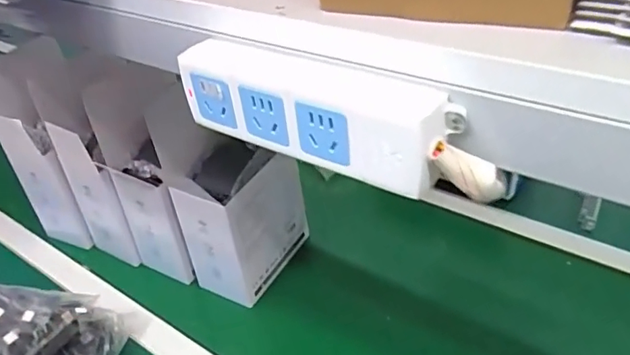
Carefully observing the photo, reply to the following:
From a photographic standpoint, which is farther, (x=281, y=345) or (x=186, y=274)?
(x=186, y=274)

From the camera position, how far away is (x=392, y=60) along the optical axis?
0.903 feet

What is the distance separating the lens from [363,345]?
665 millimetres

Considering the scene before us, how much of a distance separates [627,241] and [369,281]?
1.327 ft

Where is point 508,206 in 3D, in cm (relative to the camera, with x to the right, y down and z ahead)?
(31.7, 4.8, 85.9)

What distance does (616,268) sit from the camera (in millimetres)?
734

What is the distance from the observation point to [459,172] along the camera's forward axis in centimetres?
25.3

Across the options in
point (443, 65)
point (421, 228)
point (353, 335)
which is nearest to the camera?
point (443, 65)

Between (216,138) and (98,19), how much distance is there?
29.9cm

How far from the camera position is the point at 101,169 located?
0.681m

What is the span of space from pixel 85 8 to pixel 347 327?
0.478m

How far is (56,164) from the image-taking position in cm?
75.9

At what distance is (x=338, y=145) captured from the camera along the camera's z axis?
0.285m

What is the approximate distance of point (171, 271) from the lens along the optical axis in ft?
2.581

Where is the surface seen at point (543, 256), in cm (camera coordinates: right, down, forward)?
(33.6, 11.5, 77.1)

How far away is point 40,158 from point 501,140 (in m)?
0.698

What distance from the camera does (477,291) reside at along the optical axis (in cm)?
77.7

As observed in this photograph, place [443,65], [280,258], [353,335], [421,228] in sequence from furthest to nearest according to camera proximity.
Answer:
[421,228], [280,258], [353,335], [443,65]

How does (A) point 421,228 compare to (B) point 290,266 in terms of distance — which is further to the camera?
(A) point 421,228

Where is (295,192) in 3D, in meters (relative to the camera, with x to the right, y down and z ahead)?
(-0.028, 0.021, 0.780)

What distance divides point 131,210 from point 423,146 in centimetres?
56.4

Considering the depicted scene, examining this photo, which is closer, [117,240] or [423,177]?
[423,177]

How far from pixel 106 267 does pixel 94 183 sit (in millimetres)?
163
